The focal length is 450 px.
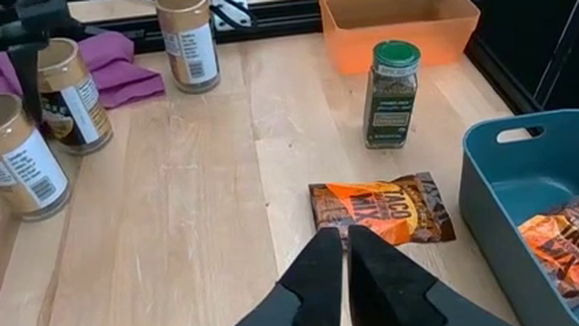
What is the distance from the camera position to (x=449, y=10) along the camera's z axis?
604 mm

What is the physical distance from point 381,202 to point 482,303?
0.391 ft

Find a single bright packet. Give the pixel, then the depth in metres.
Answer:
[576,255], 0.355 metres

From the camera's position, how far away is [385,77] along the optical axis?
41.2 cm

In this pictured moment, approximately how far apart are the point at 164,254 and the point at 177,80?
0.817ft

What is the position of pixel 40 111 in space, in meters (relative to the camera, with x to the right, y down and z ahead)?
(-0.213, -0.044, 0.381)

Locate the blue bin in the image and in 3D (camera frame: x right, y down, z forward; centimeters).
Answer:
[501,215], at (15.6, 3.9, 31.9)

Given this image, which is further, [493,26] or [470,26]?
[493,26]

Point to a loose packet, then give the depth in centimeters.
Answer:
(385,210), 40.1 centimeters

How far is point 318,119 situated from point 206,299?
9.64 inches

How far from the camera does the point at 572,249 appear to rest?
1.178 ft

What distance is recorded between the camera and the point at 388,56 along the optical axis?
16.12 inches

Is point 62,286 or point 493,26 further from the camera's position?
point 493,26

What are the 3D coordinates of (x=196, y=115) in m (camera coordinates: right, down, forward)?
(-0.110, -0.056, 0.528)

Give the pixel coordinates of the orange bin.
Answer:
(397, 14)

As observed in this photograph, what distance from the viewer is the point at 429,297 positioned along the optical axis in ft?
0.23

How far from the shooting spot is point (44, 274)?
0.38 m

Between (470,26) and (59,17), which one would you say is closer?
(59,17)

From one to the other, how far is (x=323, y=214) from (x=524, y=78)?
146.5 centimetres

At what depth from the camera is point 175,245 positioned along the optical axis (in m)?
0.40

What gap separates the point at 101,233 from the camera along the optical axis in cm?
41.0
